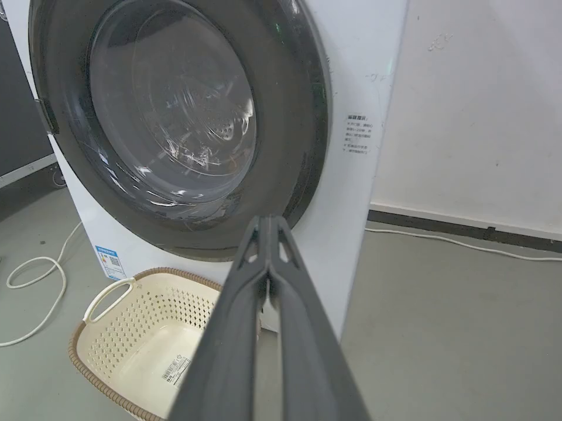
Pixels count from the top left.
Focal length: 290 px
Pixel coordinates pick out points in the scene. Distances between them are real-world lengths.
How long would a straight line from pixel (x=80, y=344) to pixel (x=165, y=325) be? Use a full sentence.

The straight-line distance between pixel (x=80, y=344) and pixel (x=165, y=325) is 19.9 centimeters.

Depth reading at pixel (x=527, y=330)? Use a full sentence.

In camera coordinates, pixel (x=527, y=330) has a depth of 66.1 centimeters.

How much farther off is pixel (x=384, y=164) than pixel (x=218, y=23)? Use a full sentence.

The distance from the camera to pixel (x=384, y=164) exceeds that to pixel (x=218, y=23) by 57.6 centimeters.

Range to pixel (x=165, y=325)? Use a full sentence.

The distance between the lens and pixel (x=165, y=325) is 64.0 centimeters.

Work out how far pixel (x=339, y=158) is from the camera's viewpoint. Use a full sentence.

The z-distance from the camera to pixel (x=339, y=158) is 37.1 centimeters.

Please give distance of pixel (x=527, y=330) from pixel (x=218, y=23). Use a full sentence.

The distance from pixel (x=527, y=330) to pixel (x=218, y=23) is 86.7 centimeters.

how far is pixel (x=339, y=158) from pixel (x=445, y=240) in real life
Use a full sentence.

Pixel (x=445, y=240) and pixel (x=339, y=158) sit about 72.3 centimeters from each other.

